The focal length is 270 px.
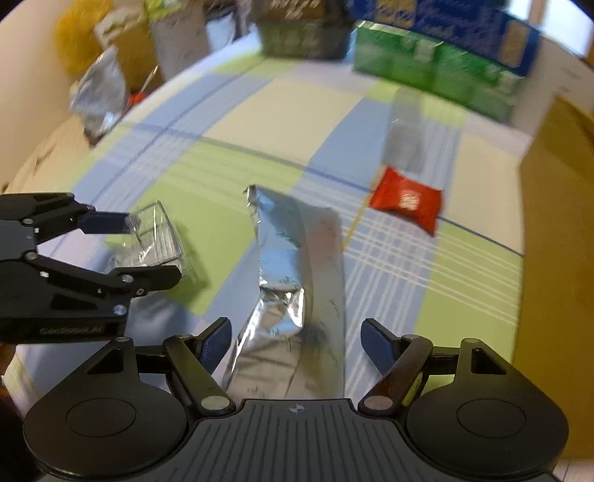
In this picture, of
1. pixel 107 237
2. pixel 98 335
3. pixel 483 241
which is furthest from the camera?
pixel 107 237

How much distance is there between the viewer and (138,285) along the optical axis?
0.141 meters

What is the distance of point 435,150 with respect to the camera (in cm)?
27.2

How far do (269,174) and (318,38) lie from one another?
0.295 meters

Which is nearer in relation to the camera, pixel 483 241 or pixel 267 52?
pixel 483 241

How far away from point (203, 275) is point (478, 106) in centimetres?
42.8

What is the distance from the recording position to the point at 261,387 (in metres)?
0.153

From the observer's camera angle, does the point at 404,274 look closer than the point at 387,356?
No

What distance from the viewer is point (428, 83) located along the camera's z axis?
319 mm

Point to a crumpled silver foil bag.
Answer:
(293,282)

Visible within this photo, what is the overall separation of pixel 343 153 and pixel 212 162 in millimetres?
138

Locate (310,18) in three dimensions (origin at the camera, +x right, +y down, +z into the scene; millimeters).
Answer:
(22, -371, 312)

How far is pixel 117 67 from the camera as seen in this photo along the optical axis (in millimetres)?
704

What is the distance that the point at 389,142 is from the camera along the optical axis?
23.6 cm

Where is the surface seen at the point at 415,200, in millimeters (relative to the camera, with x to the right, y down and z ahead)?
(100, -48, 215)

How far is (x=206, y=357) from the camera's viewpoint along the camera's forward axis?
0.097 m

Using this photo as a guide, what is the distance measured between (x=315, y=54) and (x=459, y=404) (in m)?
0.504

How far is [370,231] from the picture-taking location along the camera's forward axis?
0.223 m
